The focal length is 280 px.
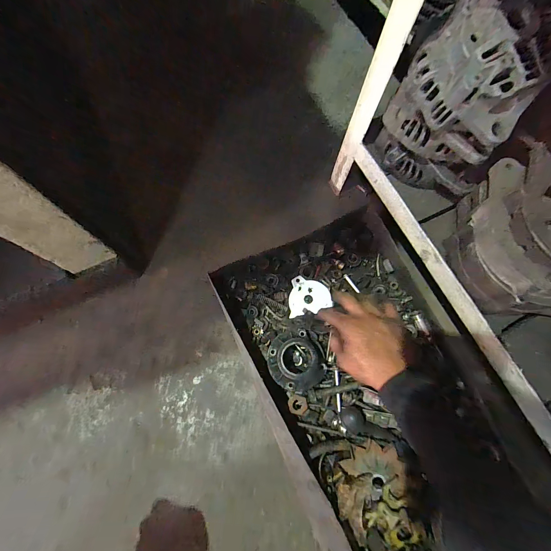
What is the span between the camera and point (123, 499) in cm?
40.3

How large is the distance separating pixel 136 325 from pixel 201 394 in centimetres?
16.5

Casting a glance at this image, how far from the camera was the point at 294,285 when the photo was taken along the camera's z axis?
1.591 ft

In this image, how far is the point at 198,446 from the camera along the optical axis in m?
0.428

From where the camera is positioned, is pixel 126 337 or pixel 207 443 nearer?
pixel 207 443

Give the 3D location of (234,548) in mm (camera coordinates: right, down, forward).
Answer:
(-58, 383, 392)

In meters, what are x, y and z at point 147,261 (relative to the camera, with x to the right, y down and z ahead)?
(-0.239, -0.027, 0.521)

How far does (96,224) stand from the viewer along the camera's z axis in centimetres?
44.3

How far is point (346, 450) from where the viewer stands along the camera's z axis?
0.401 metres

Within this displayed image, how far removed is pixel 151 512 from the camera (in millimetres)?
401

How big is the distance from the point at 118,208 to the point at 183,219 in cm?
11.8

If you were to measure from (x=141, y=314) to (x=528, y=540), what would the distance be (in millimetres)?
635

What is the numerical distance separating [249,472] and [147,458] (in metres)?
0.156

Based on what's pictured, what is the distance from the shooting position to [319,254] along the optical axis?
1.672ft

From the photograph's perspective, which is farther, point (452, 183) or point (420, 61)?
point (452, 183)

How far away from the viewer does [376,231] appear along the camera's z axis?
1.700 feet

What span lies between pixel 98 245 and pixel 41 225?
0.258 ft

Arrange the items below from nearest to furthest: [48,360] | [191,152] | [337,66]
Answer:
[48,360]
[191,152]
[337,66]

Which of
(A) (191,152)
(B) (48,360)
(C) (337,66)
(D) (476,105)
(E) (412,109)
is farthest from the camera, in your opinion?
(C) (337,66)

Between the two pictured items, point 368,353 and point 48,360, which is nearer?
point 368,353

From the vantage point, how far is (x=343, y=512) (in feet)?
1.180

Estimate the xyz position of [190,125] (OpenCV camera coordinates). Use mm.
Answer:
(-169, -297, 555)

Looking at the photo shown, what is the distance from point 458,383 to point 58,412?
630mm
